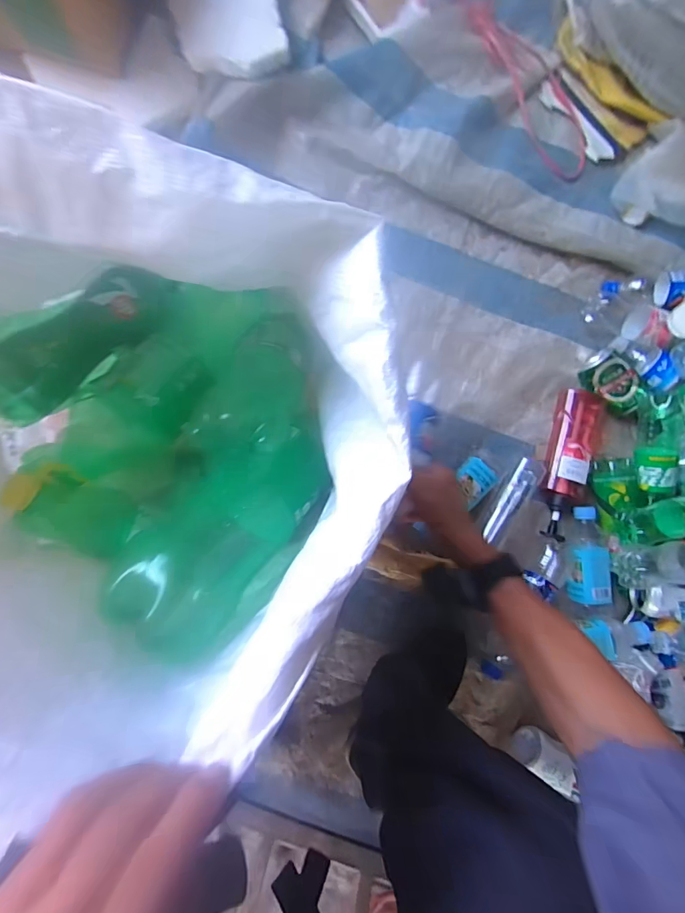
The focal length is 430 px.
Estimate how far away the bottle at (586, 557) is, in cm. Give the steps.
Opposite edges: (585, 506), (590, 609)
Physical size ~ 16.8 cm
Size in the image = sqrt((590 - 585)**2 + (609 - 506)**2) = 103 px
Distance = focal length * physical size / size in the image = 430 * 16.8 / 103 = 70.1 cm
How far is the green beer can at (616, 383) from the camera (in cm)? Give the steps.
Opposite edges: (588, 360), (640, 405)
Physical size ~ 11.9 cm
Size in the image = sqrt((640 - 588)**2 + (405 - 360)**2) = 69 px
Distance = focal length * physical size / size in the image = 430 * 11.9 / 69 = 74.2 cm
